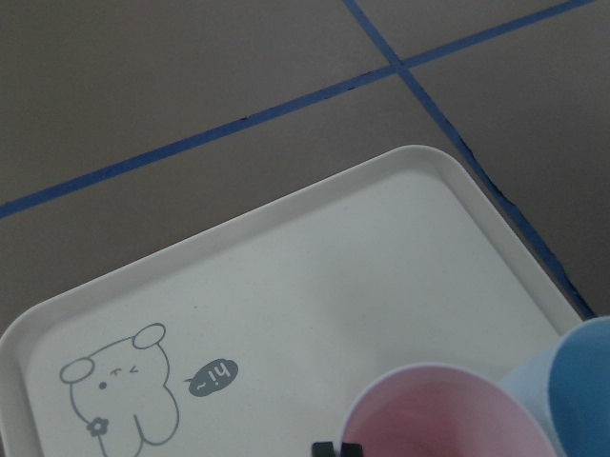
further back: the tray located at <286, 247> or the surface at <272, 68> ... The surface at <272, 68>.
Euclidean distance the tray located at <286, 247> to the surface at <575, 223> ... 199 mm.
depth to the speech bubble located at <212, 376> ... 248 mm.
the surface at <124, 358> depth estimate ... 249 mm.
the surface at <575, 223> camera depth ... 303 mm.
